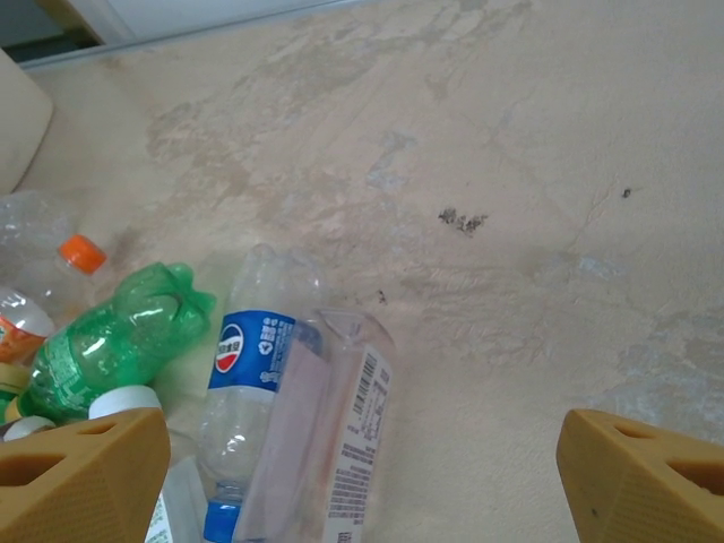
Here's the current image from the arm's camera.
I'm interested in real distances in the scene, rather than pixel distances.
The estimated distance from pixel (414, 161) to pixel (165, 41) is 41.5 centimeters.
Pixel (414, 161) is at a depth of 33.4 centimeters.
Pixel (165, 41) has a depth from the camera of 55.6 centimeters.
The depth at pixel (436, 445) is 23.7 centimeters.
